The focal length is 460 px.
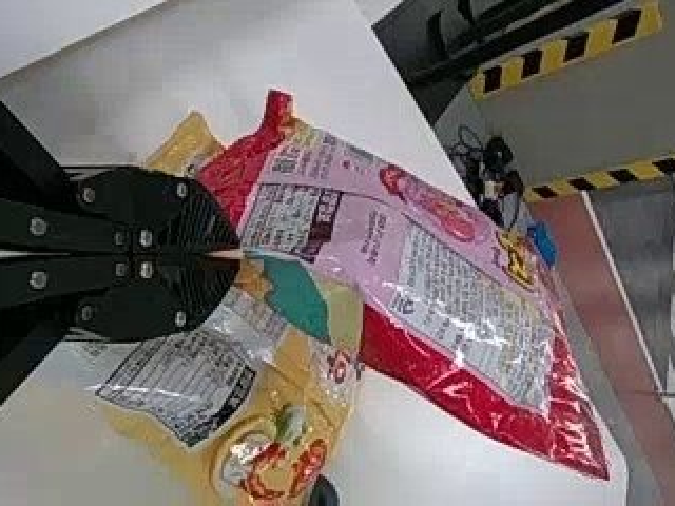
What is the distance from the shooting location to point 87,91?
0.27m

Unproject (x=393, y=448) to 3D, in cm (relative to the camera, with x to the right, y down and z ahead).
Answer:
(5.5, 18.8, 43.8)

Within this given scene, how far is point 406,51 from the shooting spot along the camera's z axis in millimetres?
1798

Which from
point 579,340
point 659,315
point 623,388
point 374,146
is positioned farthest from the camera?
point 659,315

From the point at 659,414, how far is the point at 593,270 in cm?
193.0

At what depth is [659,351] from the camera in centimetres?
414.9

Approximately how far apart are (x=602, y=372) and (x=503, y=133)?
1.86 m

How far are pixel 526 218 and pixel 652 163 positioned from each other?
23.92 inches

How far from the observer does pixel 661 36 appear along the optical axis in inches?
62.88

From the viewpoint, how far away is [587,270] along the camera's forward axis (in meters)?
2.96

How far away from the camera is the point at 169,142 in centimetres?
30.2

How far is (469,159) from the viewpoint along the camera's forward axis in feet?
6.54

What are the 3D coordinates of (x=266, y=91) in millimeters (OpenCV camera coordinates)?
(-54, -127, 365)

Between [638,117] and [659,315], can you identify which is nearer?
[638,117]

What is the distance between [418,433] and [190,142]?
1.140 feet

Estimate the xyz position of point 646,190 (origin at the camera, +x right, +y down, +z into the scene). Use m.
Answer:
(3.273, -0.661, 4.537)

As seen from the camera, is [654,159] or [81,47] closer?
[81,47]

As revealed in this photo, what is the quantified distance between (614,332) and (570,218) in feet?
3.50

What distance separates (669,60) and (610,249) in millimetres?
2091

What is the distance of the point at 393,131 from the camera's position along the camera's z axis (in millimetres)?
486

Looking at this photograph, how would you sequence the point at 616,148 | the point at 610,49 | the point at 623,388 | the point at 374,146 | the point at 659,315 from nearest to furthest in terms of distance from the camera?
the point at 374,146 < the point at 610,49 < the point at 616,148 < the point at 623,388 < the point at 659,315

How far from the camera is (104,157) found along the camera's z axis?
277 mm

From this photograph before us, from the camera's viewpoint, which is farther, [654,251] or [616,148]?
[654,251]
